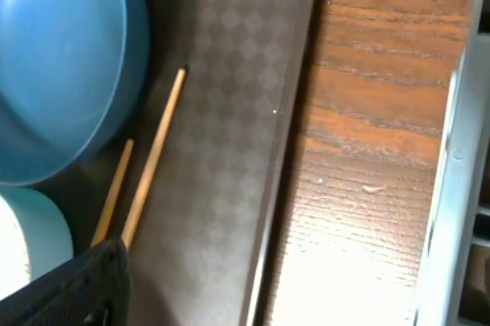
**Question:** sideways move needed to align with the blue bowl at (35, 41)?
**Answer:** Best guess: 0.220m to the left.

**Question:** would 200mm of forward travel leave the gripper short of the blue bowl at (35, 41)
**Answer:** yep

